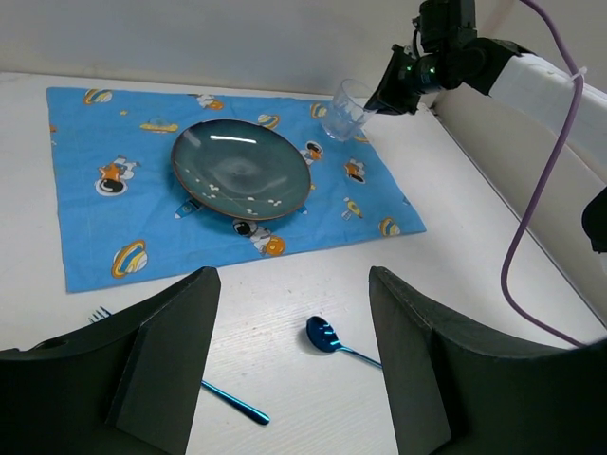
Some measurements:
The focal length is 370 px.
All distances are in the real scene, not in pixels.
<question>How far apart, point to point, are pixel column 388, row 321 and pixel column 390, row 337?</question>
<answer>0.5 cm</answer>
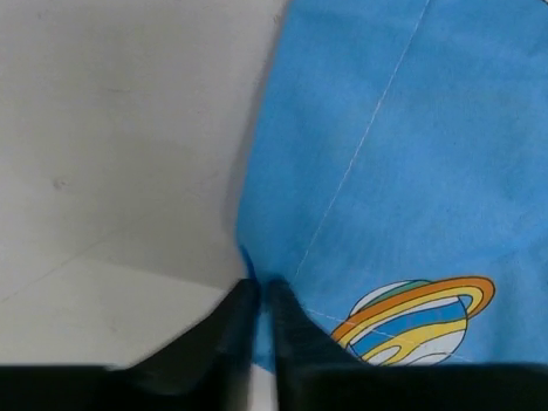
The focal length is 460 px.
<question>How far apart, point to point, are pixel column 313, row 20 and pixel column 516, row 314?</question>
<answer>10.9 cm</answer>
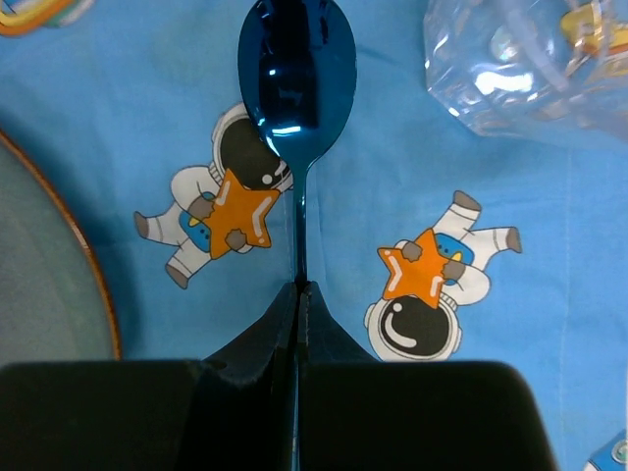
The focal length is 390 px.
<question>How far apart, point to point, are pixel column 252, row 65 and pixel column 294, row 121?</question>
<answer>2.3 cm</answer>
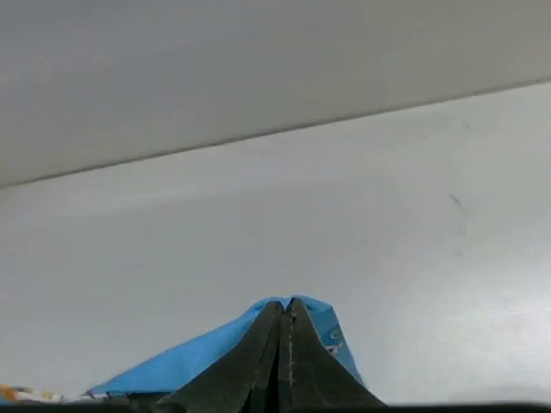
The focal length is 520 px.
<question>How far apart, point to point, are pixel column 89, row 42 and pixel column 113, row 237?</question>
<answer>24.5 cm</answer>
